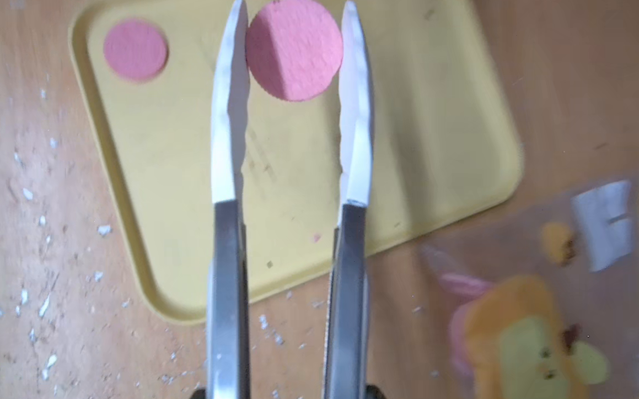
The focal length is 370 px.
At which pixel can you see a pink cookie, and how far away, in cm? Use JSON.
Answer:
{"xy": [293, 48], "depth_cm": 12.6}

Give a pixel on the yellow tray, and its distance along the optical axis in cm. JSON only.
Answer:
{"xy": [429, 127], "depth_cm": 31.5}

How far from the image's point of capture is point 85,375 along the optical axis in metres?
0.23

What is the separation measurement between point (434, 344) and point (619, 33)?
0.33 m

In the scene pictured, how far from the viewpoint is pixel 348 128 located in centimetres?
10.9

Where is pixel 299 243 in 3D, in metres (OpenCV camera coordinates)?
(-0.016, 0.030, 0.273)

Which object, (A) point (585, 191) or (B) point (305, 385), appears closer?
(B) point (305, 385)

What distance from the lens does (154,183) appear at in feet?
0.81

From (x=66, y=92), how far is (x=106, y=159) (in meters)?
0.06

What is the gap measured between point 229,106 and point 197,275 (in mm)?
174

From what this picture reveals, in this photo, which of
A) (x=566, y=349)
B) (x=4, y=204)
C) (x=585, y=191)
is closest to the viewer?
(x=4, y=204)

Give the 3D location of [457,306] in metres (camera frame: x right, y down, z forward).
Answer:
(0.103, 0.076, 0.299)

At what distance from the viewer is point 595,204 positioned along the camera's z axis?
1.071ft

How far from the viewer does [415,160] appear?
30.8 cm

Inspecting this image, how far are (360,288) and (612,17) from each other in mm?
438

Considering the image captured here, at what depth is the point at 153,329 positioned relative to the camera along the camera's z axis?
240 millimetres

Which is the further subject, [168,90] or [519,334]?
[519,334]

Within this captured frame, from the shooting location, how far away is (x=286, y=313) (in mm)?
267

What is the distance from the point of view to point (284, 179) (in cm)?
27.5
